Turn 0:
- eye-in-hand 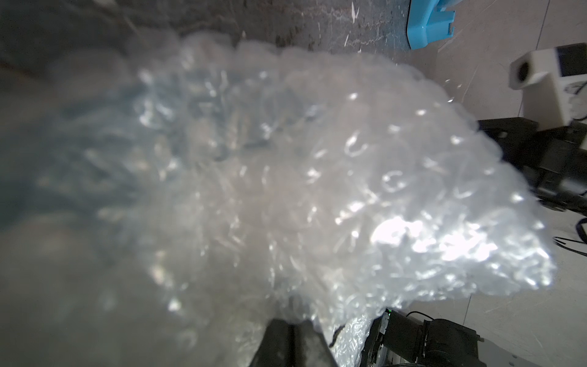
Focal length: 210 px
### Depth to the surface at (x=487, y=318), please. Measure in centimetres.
About 61.8 cm.

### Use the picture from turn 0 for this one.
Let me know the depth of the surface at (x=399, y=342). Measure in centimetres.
About 36.9 cm.

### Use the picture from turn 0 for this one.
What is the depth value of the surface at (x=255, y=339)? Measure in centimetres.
About 8.0 cm.

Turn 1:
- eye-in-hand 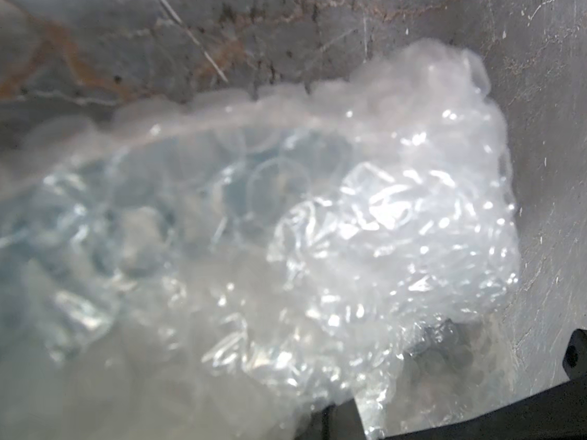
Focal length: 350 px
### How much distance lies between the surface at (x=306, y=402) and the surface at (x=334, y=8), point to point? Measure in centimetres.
About 9.2 cm.

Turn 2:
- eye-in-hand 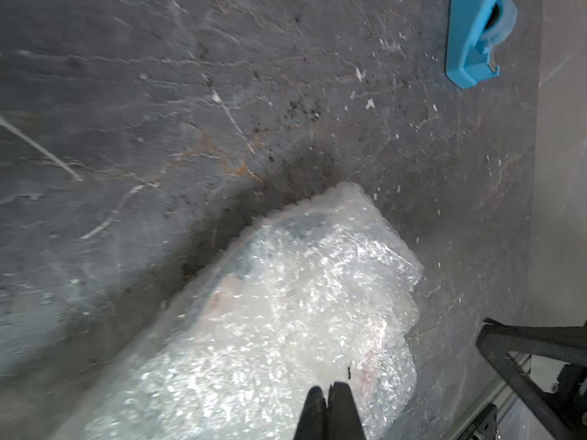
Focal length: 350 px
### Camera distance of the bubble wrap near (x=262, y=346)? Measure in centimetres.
About 18.0 cm.

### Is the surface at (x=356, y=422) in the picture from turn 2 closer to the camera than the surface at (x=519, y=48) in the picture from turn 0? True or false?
True.

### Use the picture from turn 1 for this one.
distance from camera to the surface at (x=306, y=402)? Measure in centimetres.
About 7.9 cm.

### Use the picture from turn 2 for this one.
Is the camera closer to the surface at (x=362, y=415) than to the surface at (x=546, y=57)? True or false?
True.

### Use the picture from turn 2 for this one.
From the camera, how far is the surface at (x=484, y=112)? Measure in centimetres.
About 44.0 cm.

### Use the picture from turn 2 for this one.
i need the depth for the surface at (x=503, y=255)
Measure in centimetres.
About 52.7 cm.

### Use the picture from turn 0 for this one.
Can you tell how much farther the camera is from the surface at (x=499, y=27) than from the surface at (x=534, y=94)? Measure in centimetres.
About 29.6 cm.

